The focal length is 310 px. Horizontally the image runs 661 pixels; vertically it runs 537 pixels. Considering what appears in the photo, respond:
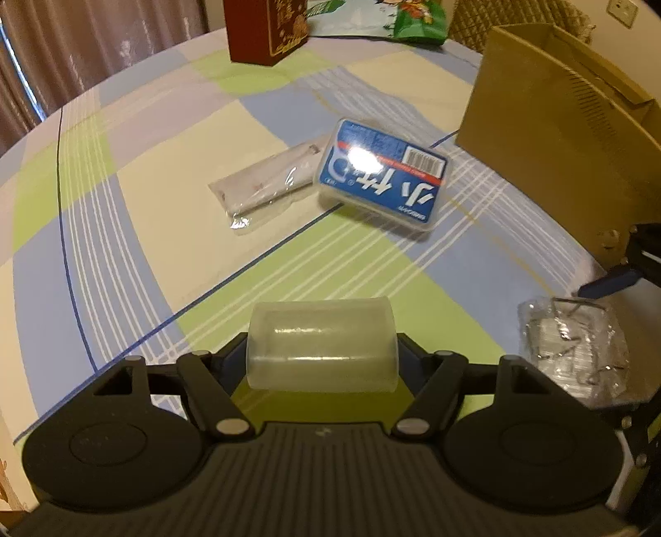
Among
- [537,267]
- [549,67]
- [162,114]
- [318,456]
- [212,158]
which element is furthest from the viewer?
[162,114]

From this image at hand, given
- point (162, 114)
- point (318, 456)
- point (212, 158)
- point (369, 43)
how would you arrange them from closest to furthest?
1. point (318, 456)
2. point (212, 158)
3. point (162, 114)
4. point (369, 43)

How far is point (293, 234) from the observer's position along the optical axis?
8.02 inches

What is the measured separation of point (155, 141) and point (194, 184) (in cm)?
8.7

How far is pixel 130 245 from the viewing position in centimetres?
19.5

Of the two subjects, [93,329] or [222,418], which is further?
[93,329]

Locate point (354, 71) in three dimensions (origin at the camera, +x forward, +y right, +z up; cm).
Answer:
(31.7, 3.6, 23.1)

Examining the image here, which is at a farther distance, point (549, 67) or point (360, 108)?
point (360, 108)

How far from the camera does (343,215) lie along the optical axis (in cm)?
21.2

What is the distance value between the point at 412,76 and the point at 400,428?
388mm

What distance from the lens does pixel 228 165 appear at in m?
0.23

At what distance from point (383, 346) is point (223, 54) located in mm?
428

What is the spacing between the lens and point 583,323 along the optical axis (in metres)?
0.17

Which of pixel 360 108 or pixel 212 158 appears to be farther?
pixel 360 108

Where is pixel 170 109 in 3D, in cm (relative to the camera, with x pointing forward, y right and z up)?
(27.6, -16.7, 16.9)

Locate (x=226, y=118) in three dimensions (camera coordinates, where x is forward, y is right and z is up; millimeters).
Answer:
(265, -95, 141)

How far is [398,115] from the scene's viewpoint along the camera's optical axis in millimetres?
274

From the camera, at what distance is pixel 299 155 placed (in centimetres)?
23.2

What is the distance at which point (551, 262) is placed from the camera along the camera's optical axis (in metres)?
0.20

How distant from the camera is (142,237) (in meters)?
0.20

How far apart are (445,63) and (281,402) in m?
0.47

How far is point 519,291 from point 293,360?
0.538ft

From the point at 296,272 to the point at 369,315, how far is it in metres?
0.07
